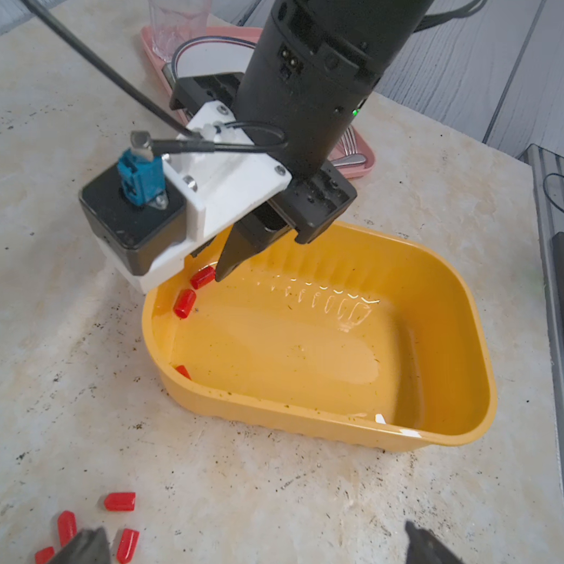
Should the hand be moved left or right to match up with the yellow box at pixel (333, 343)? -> right
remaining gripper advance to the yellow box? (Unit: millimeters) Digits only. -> 213
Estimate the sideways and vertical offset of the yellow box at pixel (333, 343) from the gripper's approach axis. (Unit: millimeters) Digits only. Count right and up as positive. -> [79, -62]
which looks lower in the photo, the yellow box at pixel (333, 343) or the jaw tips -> the jaw tips
